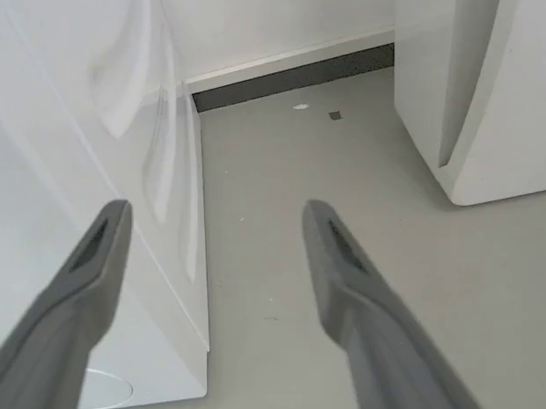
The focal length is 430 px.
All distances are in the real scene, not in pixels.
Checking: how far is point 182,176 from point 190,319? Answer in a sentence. The distance separating point 182,176 and point 190,319 is roughly 18.3 cm.
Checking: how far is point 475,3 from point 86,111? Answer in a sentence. In the real scene, point 475,3 and point 86,111 are separated by 33.7 cm, point to point.
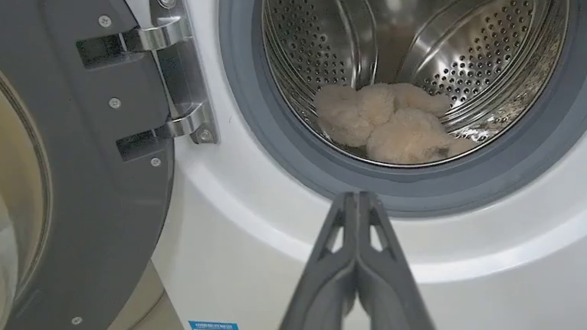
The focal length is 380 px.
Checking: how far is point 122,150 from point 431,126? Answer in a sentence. The distance separating point 122,150 and point 431,126 is roughly 39.3 cm.
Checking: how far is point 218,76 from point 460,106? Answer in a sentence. In the real scene, point 218,76 and point 460,106 are separated by 39.6 cm, point to point.
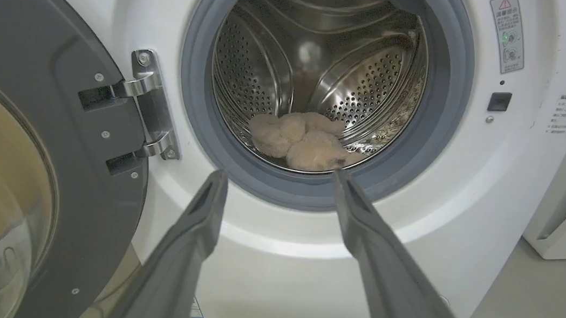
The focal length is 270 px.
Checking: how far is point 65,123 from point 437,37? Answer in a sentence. The distance separating point 65,123 and point 437,37 is roughly 39.5 cm.
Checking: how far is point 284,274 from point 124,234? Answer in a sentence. In the real scene, point 284,274 and point 124,234 are separated by 25.8 cm, point to point.
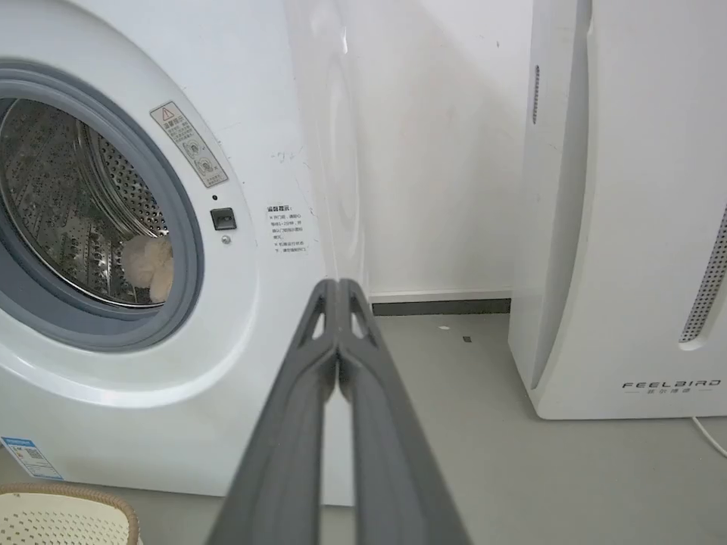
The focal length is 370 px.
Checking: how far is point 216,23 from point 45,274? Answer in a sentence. The distance separating point 216,23 and point 45,274 is roughly 46.8 cm.
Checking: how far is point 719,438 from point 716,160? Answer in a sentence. In the real scene, point 719,438 and point 716,160 are separated by 48.0 cm, point to point.
